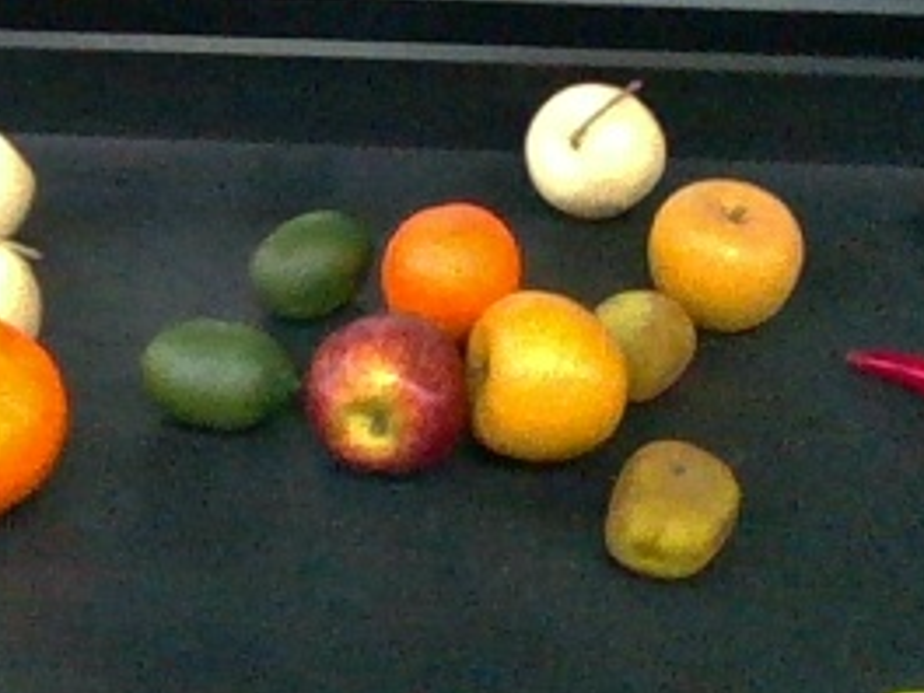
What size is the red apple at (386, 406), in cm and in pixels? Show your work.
Real span ≈ 8.0 cm
Edges: (386, 313), (386, 474)
Apparent span = 474 − 313 = 161 px
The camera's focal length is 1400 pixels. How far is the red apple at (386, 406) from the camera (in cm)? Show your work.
Depth = focal length × real span ÷ apparent span = 1400 × 8.0 ÷ 161 = 69.6 cm
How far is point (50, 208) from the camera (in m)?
0.922
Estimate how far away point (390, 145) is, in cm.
98.7
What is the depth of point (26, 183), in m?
0.858
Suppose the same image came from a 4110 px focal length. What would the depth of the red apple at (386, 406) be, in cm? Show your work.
Depth = focal length × real span ÷ apparent span = 4110 × 8.0 ÷ 161 = 204.2 cm
